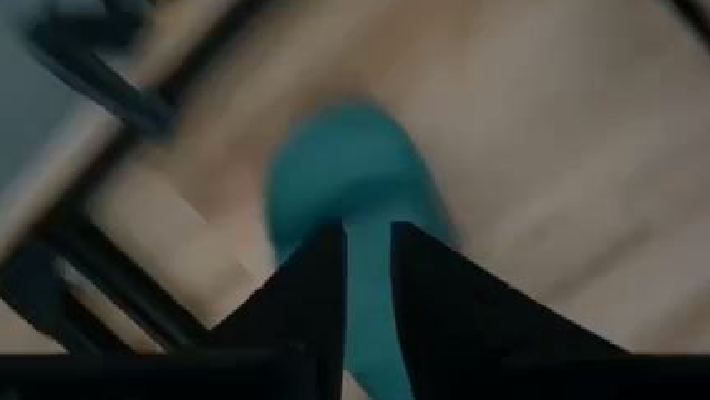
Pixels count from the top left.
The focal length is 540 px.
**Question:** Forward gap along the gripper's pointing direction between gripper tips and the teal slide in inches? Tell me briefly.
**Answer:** Approximately 7.0in.

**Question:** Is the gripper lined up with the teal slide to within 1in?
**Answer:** no

